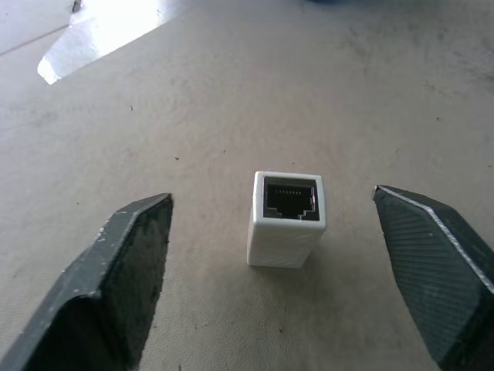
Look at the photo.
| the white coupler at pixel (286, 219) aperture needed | 0.020m |
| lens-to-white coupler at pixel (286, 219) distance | 0.083m |
